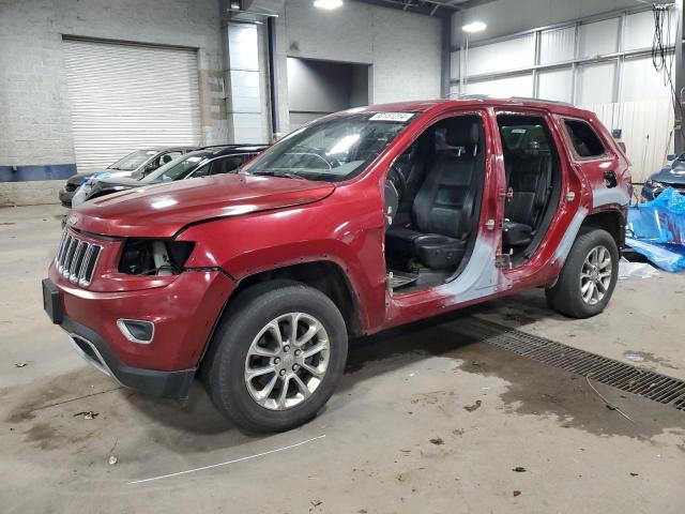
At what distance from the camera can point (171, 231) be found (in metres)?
2.41

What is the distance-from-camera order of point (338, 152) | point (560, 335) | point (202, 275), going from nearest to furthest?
1. point (202, 275)
2. point (338, 152)
3. point (560, 335)

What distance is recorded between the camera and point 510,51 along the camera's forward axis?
1809 centimetres

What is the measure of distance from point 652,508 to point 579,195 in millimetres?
2447

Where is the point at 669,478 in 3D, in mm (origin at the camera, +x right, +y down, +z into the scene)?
(1378, 932, 2367)

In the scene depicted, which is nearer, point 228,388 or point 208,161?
point 228,388

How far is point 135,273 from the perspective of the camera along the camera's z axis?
8.34ft

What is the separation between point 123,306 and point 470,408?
1844 mm

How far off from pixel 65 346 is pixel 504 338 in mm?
3187

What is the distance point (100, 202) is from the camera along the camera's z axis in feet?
9.61

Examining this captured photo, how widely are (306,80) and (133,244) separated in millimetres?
19077

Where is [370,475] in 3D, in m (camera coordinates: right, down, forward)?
(0.12, 0.95, 2.43)

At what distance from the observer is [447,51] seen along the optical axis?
2002cm

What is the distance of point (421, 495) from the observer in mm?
2295

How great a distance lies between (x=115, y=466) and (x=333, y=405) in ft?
3.71

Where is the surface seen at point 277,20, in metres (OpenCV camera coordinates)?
(-1.89, -6.90, 16.42)

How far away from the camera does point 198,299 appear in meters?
2.40

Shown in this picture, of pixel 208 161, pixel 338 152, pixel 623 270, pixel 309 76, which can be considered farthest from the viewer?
pixel 309 76

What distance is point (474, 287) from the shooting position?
11.7 feet

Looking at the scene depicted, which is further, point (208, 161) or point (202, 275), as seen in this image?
point (208, 161)

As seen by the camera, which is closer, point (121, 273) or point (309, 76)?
point (121, 273)

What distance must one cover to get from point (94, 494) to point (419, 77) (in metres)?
19.2

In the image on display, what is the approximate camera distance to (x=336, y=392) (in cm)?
326
